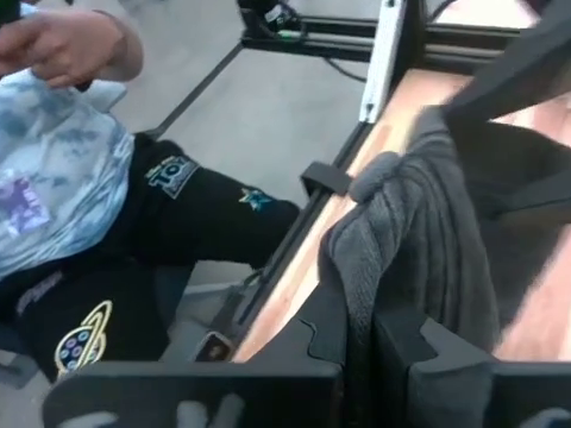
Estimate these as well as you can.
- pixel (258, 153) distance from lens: 1.796 m
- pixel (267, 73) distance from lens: 2.174 m
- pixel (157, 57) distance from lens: 2.651 m
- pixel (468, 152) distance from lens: 0.123 m
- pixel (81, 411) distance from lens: 0.038 m
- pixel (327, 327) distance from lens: 0.069 m
